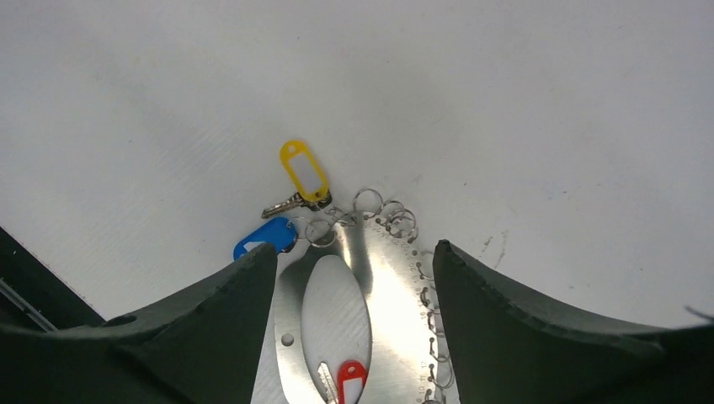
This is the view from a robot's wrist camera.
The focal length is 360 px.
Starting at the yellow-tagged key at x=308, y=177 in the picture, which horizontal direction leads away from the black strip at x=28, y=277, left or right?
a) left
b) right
b
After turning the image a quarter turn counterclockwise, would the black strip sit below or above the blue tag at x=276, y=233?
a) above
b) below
b
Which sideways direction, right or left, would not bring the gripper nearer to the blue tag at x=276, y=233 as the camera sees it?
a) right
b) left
a
